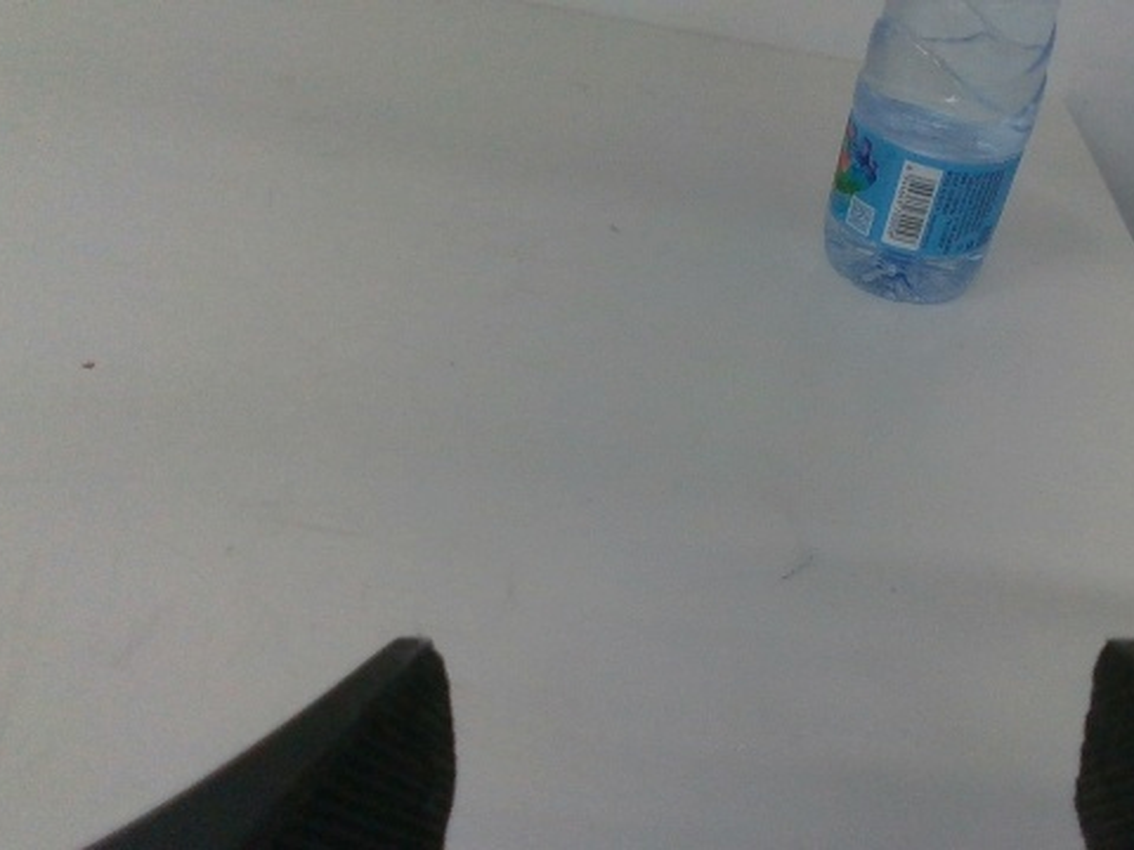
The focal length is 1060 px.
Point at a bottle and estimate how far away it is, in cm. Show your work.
Position in the image: (957, 57)
Edge pixels: (848, 118), (1020, 161)
Span in pixels = √((1020 − 848)² + (161 − 118)²) = 177 px
Actual span ≈ 6.5 cm
Depth = focal length × actual span / span in pixels = 1060 × 6.5 / 177 = 38.9 cm
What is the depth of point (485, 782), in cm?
23.2
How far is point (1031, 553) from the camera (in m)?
0.32
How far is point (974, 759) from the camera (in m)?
0.26
